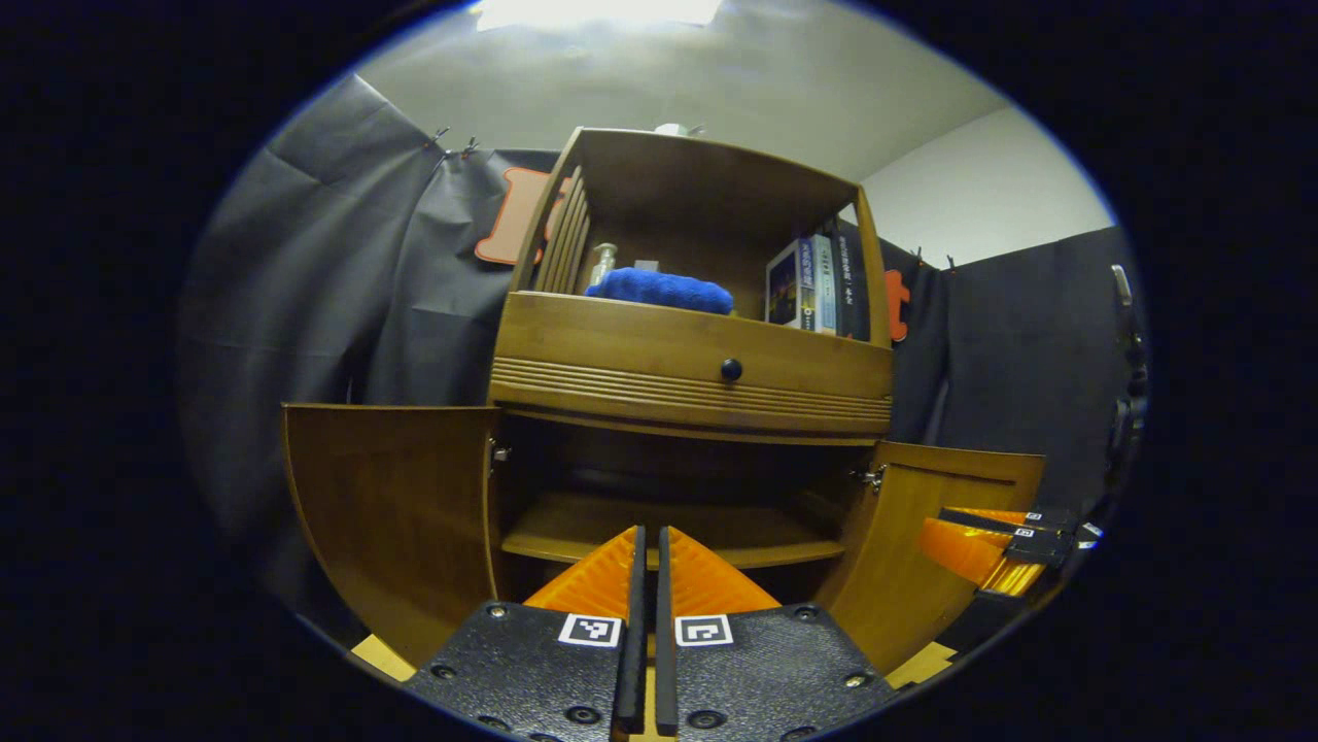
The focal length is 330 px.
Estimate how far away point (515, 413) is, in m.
0.343
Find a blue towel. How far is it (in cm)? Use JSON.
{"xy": [629, 284], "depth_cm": 39.8}
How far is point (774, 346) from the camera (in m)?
0.370
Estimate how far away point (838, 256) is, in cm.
49.8
